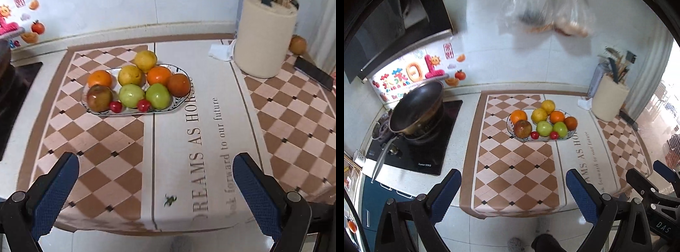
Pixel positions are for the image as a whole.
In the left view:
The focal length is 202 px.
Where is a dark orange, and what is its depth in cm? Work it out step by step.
Location: (178, 85)
Edges: (175, 96), (183, 74)
Span in the image = √((183 - 175)² + (96 - 74)²) = 23 px
Actual span ≈ 5.5 cm
Depth = focal length · actual span / span in the image = 202 · 5.5 / 23 = 48.3 cm
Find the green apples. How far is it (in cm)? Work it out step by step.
Location: (158, 96)
Edges: (150, 85), (167, 108)
Span in the image = √((167 - 150)² + (108 - 85)²) = 29 px
Actual span ≈ 6.3 cm
Depth = focal length · actual span / span in the image = 202 · 6.3 / 29 = 43.9 cm
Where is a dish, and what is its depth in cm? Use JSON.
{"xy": [91, 109], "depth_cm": 45.7}
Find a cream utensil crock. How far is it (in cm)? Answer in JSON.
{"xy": [264, 40], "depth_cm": 42.9}
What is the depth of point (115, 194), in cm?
36.1
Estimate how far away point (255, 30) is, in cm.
42.9
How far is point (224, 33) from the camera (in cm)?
66.6
